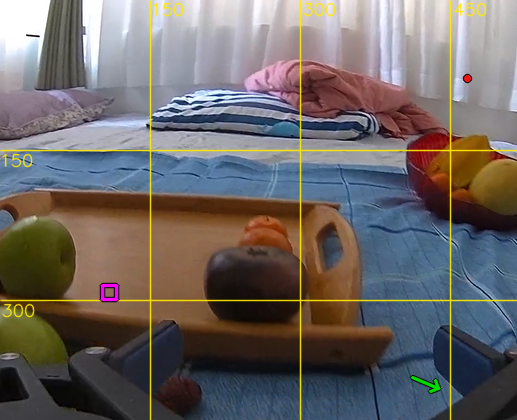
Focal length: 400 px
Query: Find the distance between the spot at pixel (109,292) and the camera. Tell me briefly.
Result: 0.28 m or so.
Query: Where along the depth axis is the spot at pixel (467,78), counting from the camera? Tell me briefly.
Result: About 1.54 m from the camera.
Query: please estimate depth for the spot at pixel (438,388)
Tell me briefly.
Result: It's roughly 0.19 m from the lens.
